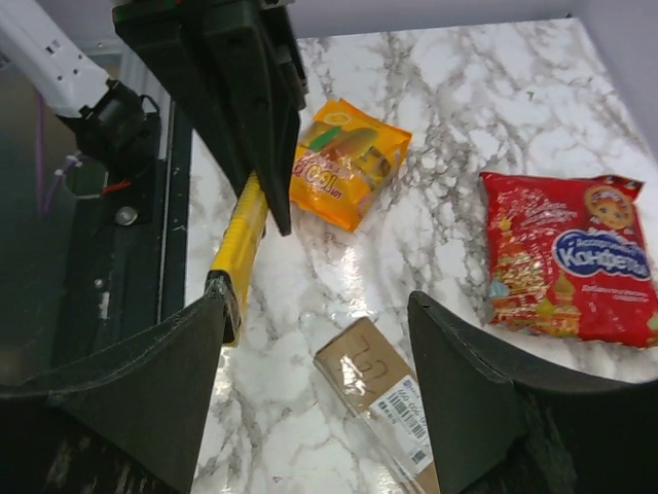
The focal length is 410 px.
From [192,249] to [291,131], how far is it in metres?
0.355

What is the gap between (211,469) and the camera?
44.6cm

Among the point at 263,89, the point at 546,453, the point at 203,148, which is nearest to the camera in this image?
the point at 546,453

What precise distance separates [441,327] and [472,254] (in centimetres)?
47.0

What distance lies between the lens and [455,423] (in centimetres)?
9.7

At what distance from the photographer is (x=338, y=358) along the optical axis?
1.388 ft

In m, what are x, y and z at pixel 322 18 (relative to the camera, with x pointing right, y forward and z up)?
(-0.017, 0.718, 0.414)

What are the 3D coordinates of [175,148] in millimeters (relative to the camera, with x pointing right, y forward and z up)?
(-244, 628, 157)

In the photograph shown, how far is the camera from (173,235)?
0.566 m

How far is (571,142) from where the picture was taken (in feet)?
2.052

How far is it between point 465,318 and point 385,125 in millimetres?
281

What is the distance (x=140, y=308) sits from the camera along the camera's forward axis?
1.714ft

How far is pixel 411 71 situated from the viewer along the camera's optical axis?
689 mm

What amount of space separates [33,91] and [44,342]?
440 mm

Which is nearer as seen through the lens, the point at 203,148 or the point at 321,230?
the point at 321,230

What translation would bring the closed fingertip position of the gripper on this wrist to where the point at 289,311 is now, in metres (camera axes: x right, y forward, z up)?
(-0.048, 0.370, -0.060)

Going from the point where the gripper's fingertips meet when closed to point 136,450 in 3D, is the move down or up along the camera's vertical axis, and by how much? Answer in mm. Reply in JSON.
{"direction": "down", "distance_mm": 22}

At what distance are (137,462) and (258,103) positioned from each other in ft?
0.533

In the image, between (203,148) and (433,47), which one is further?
(433,47)

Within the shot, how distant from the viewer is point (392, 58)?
2.307 ft

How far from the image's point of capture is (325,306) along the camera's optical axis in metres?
0.521

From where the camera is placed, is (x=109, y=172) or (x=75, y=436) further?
(x=109, y=172)

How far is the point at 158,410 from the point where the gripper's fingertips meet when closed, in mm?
67

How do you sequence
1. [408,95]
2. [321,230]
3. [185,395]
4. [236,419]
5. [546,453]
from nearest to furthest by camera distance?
[546,453]
[185,395]
[236,419]
[321,230]
[408,95]

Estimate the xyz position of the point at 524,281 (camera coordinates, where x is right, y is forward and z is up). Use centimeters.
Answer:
(23.4, 48.8, -3.9)

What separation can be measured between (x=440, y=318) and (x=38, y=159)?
705 mm

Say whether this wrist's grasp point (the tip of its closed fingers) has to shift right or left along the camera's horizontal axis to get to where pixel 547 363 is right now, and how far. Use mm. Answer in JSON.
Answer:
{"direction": "right", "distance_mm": 51}
